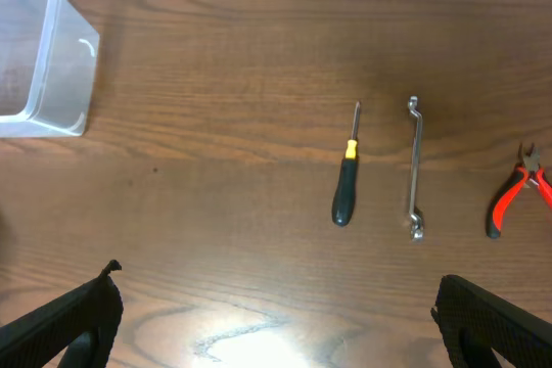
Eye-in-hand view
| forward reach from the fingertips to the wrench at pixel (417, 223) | 235 mm |
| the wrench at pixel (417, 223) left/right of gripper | right |
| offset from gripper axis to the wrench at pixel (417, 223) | right by 152 mm, down by 116 mm |
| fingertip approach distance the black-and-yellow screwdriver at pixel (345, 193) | 257 mm |
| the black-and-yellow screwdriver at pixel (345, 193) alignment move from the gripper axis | right by 75 mm, down by 92 mm |
